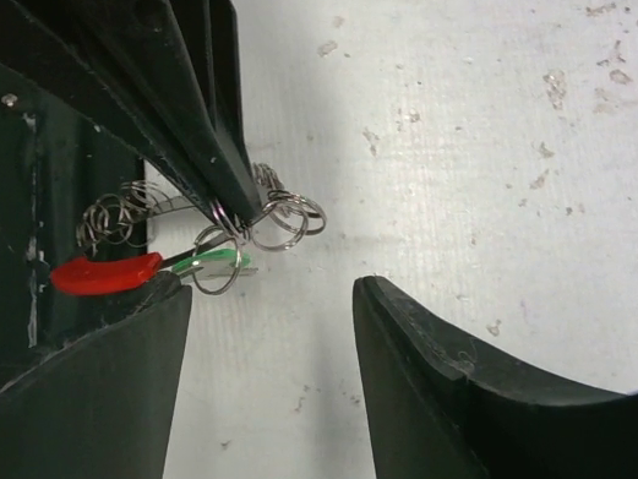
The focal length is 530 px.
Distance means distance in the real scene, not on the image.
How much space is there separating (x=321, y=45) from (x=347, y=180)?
78mm

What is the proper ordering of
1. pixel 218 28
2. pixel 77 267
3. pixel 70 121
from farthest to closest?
pixel 70 121, pixel 77 267, pixel 218 28

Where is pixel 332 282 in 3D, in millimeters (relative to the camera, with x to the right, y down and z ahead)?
(6, 22, 281)

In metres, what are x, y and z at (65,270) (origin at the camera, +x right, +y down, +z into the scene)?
(-0.114, 0.014, 0.232)

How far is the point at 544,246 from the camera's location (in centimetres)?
27.7

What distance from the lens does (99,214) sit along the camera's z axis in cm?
29.2

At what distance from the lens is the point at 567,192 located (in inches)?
10.98

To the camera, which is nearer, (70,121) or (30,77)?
(30,77)

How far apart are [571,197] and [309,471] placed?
192 mm

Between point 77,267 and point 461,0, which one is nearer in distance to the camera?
point 77,267

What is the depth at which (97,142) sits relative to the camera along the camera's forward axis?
29.6 centimetres

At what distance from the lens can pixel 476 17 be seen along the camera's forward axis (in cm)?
29.1

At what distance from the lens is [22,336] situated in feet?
0.937

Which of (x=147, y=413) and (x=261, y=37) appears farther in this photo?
(x=261, y=37)

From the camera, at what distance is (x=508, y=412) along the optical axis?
0.182 feet

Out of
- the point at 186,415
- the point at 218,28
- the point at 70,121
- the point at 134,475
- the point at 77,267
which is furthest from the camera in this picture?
the point at 70,121

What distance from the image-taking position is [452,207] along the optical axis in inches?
11.08

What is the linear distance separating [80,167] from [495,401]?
287 mm

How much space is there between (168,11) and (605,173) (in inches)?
9.35

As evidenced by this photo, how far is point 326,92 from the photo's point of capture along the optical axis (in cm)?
29.2

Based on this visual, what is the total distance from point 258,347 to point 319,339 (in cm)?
3.2

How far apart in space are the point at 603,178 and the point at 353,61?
0.468 ft

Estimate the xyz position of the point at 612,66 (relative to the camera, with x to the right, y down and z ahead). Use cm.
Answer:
(15.3, -9.0, 28.5)
